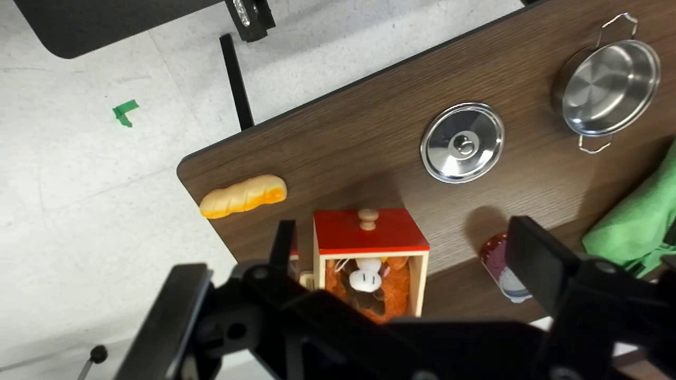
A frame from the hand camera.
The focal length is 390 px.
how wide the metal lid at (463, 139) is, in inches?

3.8 in

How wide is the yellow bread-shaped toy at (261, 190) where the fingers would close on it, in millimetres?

33 mm

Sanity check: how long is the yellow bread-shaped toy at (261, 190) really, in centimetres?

10.1 cm

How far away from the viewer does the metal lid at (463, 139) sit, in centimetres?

44.0 cm

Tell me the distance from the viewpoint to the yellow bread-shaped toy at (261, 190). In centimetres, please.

43.8 cm

